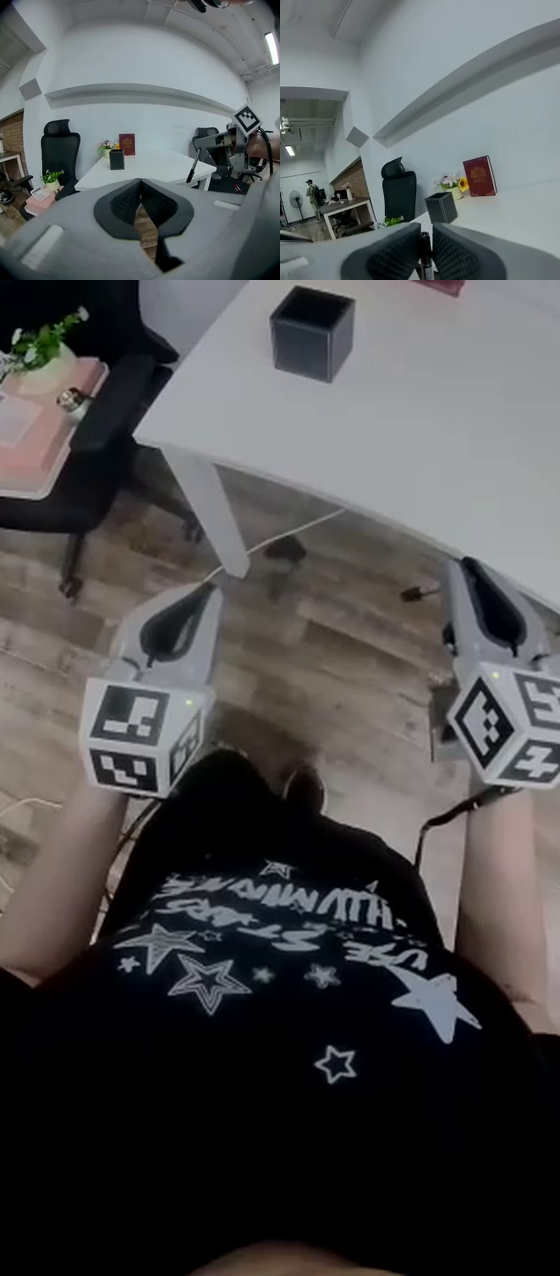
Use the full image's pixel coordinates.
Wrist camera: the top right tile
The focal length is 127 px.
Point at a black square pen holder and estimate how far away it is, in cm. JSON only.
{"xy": [441, 207], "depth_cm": 47.2}
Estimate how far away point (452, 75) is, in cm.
66.1
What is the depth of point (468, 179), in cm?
74.7
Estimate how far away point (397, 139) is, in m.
1.294
